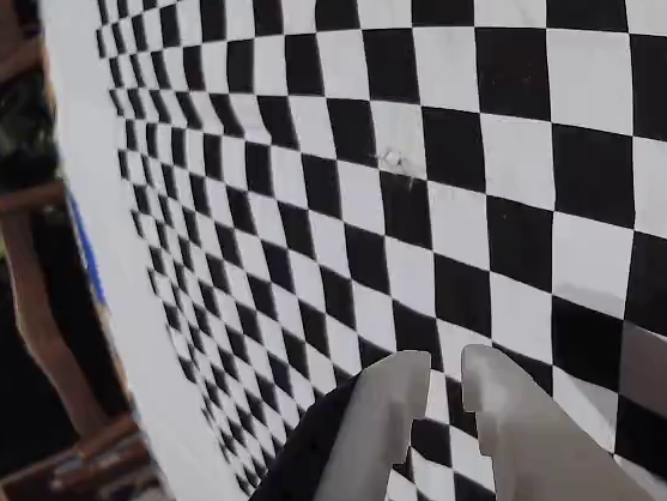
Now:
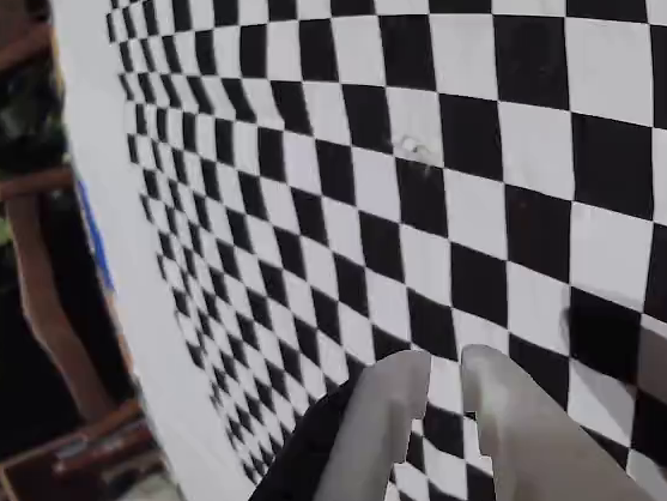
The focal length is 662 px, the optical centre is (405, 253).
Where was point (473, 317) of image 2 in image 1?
[457, 327]
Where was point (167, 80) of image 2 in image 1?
[156, 96]
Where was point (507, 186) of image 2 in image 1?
[489, 197]
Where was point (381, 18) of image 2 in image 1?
[365, 32]
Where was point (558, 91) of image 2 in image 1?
[539, 102]
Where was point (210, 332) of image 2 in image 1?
[201, 346]
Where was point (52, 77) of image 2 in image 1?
[43, 92]
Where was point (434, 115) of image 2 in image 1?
[417, 128]
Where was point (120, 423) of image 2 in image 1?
[115, 439]
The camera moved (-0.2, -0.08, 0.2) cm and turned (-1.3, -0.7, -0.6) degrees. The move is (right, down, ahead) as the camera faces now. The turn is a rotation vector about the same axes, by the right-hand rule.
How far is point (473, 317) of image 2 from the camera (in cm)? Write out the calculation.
In image 1: (457, 327)
Lens distortion: small
Without the rotation = (457, 327) rotated by (1.3, 0.7, 0.6) degrees = (464, 312)
Parallax in x = 464 − 473 = -9 px, too small to triangulate
Estimated depth ≈ 18.6 cm
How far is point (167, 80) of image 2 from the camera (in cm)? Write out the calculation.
In image 1: (156, 96)
Lens distortion: too large to triangulate
Estimated depth ≈ 31.0 cm
